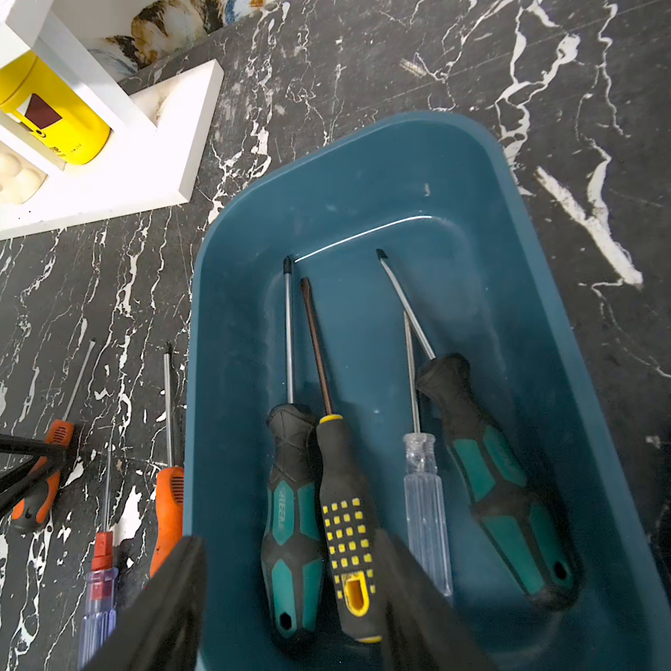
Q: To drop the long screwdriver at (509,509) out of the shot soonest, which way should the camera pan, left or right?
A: left
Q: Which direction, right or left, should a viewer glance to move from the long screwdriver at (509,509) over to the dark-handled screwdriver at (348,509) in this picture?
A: left
